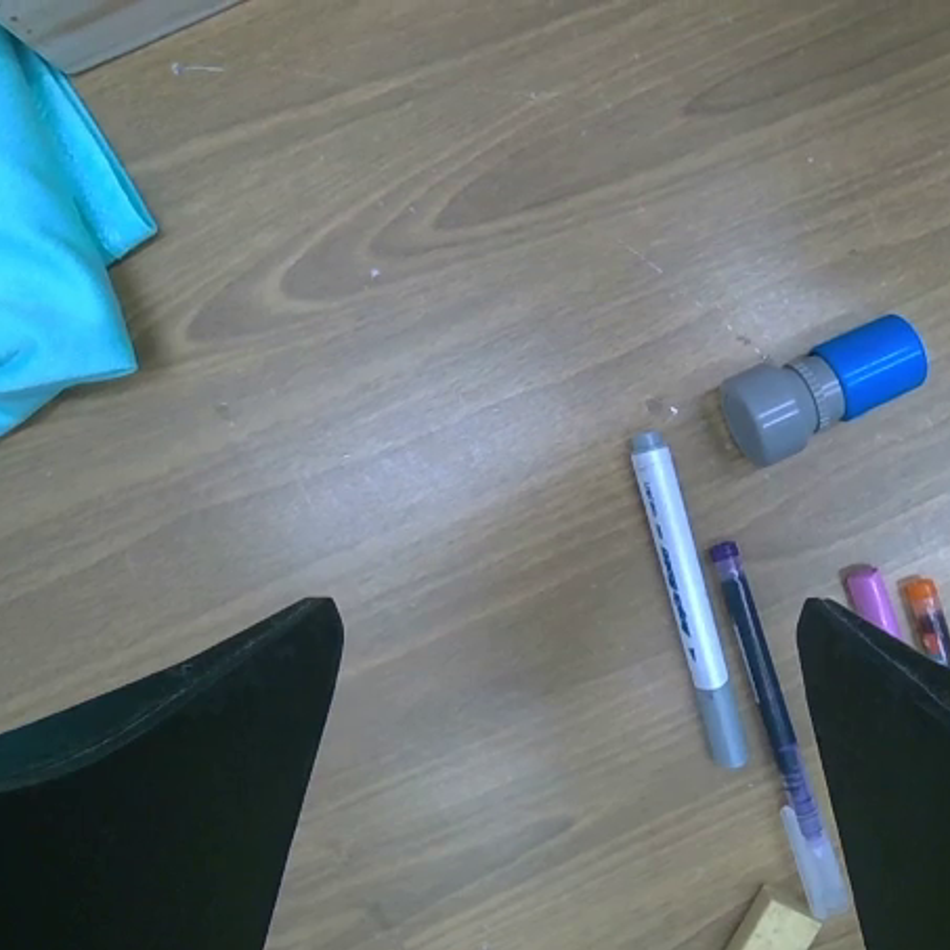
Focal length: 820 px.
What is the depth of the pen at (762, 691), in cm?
30.1
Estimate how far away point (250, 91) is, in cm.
27.6
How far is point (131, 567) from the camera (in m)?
0.284
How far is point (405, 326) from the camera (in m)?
0.284
